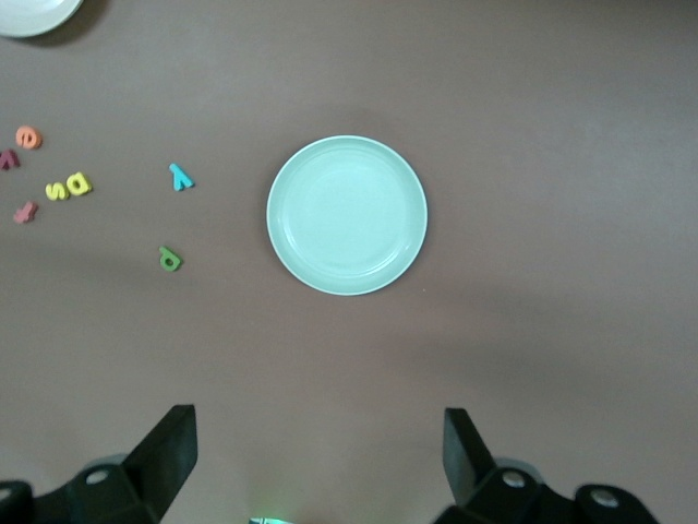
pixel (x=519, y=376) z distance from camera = 591 mm
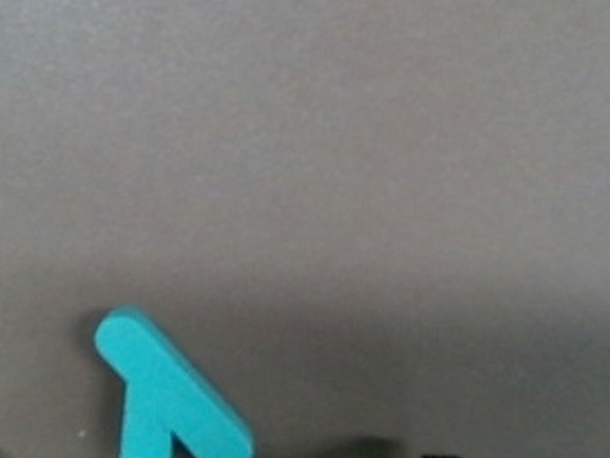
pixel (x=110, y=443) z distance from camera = 157 mm
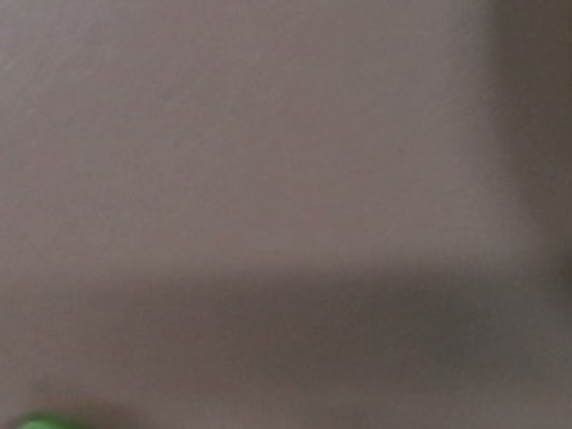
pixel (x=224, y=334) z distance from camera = 210 mm
